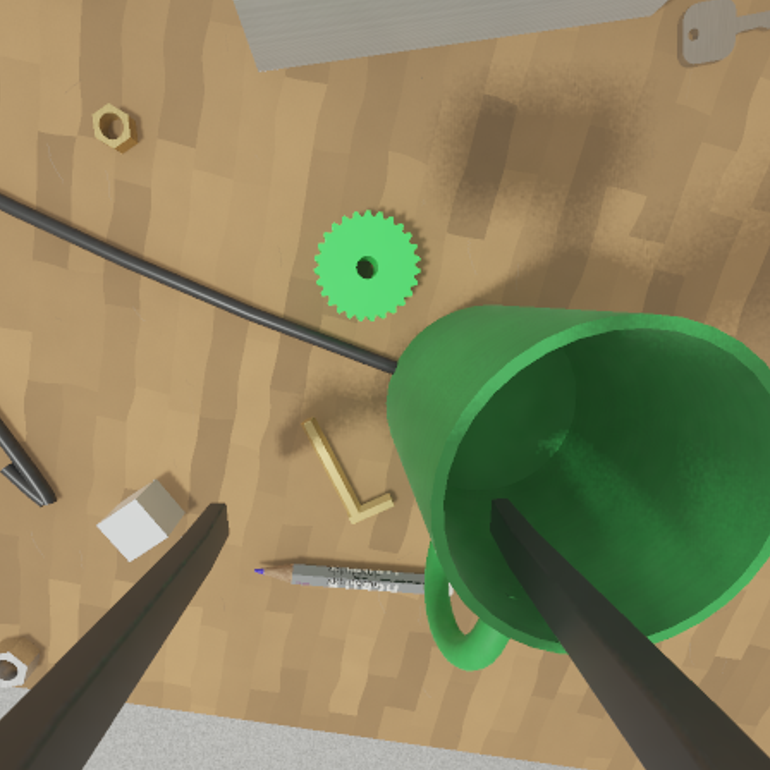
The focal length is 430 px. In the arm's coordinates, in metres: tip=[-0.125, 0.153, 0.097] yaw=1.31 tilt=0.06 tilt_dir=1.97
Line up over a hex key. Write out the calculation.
Hex key: pixel (339, 476)
Going straight down, the gripper lands at: (353, 461)
Gap right in the image ≈ -0.006 m
Gap up in the image ≈ -0.005 m
Image right, in the arm's axes = (cos(yaw), sin(yaw)) = (cos(1.31), sin(1.31)) = (0.258, 0.966)
Image up, in the arm's axes = (-sin(yaw), cos(yaw)) = (-0.966, 0.258)
Move = gap right × image right + gap up × image up = -0.006 × (0.258, 0.966) + (-0.005) × (-0.966, 0.258) = (0.003, -0.007) m
New position = tip + move = (-0.125, 0.153) + (0.003, -0.007) = (-0.122, 0.146) m
Length of the move = √(0.003² + (-0.007)²) = 0.008 m
Lined up already (within 0.02 m)? 0.008 < 0.02, so yes
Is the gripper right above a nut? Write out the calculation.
Nut: pixel (103, 124)
Going straight down, the gripper lands at: (353, 461)
Gap right in the image ≈ -0.089 m
Gap up in the image ≈ 0.139 m
Image right, in the arm's axes = (cos(yaw), sin(yaw)) = (cos(1.31), sin(1.31)) = (0.258, 0.966)
Image up, in the arm's axes = (-sin(yaw), cos(yaw)) = (-0.966, 0.258)
Move = gap right × image right + gap up × image up = -0.089 × (0.258, 0.966) + 0.139 × (-0.966, 0.258) = (-0.157, -0.050) m
New position = tip + move = (-0.125, 0.153) + (-0.157, -0.050) = (-0.282, 0.103) m
Length of the move = √((-0.157)² + (-0.050)²) = 0.165 m
Lined up (within 0.02 m)? 0.165 ≥ 0.02, so no
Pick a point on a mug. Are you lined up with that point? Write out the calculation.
Mug: pixel (590, 464)
Going straight down, the gripper lands at: (353, 461)
Gap right in the image ≈ 0.094 m
Gap up in the image ≈ 0.005 m
Image right, in the arm's axes = (cos(yaw), sin(yaw)) = (cos(1.31), sin(1.31)) = (0.258, 0.966)
Image up, in the arm's axes = (-sin(yaw), cos(yaw)) = (-0.966, 0.258)
Move = gap right × image right + gap up × image up = 0.094 × (0.258, 0.966) + 0.005 × (-0.966, 0.258) = (0.019, 0.092) m
New position = tip + move = (-0.125, 0.153) + (0.019, 0.092) = (-0.106, 0.245) m
Length of the move = √(0.019² + 0.092²) = 0.094 m
Lined up (within 0.02 m)? 0.094 ≥ 0.02, so no
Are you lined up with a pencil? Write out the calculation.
Pencil: pixel (348, 578)
Going straight down, the gripper lands at: (353, 461)
Gap right in the image ≈ -0.004 m
Gap up in the image ≈ -0.055 m
Image right, in the arm's axes = (cos(yaw), sin(yaw)) = (cos(1.31), sin(1.31)) = (0.258, 0.966)
Image up, in the arm's axes = (-sin(yaw), cos(yaw)) = (-0.966, 0.258)
Move = gap right × image right + gap up × image up = -0.004 × (0.258, 0.966) + (-0.055) × (-0.966, 0.258) = (0.052, -0.018) m
New position = tip + move = (-0.125, 0.153) + (0.052, -0.018) = (-0.073, 0.135) m
Length of the move = √(0.052² + (-0.018)²) = 0.055 m
Lined up (within 0.02 m)? 0.055 ≥ 0.02, so no
